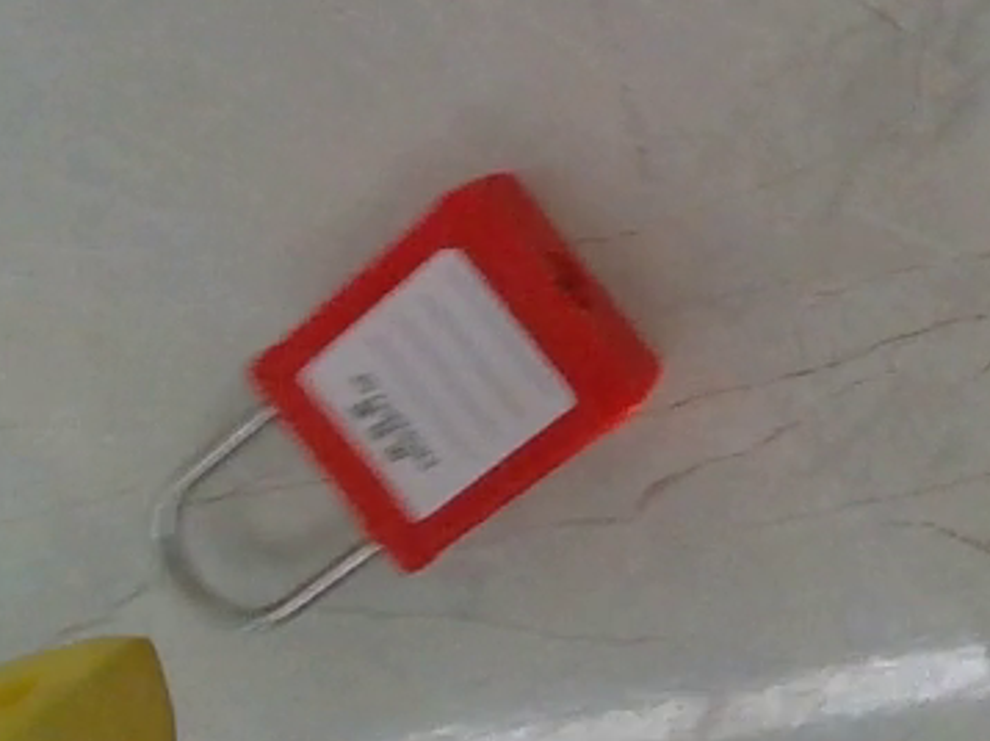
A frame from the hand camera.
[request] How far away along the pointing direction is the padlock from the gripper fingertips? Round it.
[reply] 6 cm.
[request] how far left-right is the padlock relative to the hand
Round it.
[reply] 2 cm to the left.
